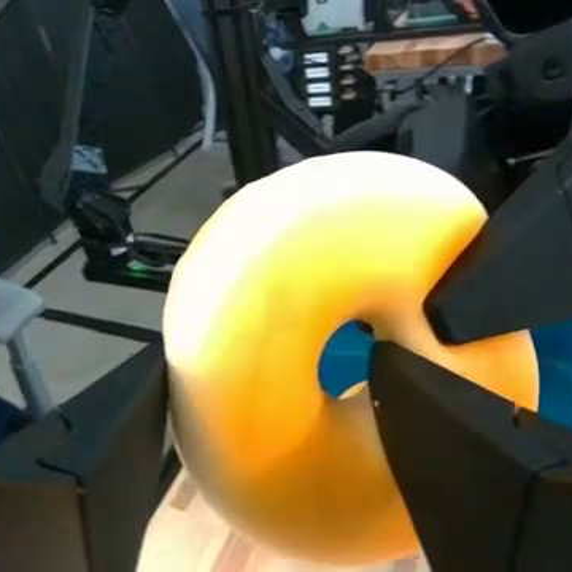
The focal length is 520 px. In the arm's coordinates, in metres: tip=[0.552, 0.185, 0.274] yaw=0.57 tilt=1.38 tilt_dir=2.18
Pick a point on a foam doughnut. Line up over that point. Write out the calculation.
Foam doughnut: pixel (324, 248)
Going straight down, the gripper lands at: (283, 372)
Gap right in the image ≈ 0.012 m
Gap up in the image ≈ -0.004 m
Image right, in the arm's axes = (cos(yaw), sin(yaw)) = (cos(0.57), sin(0.57)) = (0.842, 0.540)
Image up, in the arm's axes = (-sin(yaw), cos(yaw)) = (-0.540, 0.842)
Move = gap right * image right + gap up * image up = 0.012 * (0.842, 0.540) + (-0.004) * (-0.540, 0.842) = (0.012, 0.003) m
New position = tip + move = (0.552, 0.185) + (0.012, 0.003) = (0.564, 0.188) m
Distance to move = sqrt(0.012^2 + 0.003^2) = 0.012 m
Lined up before moving (within 0.02 m)? 0.012 < 0.02, so yes
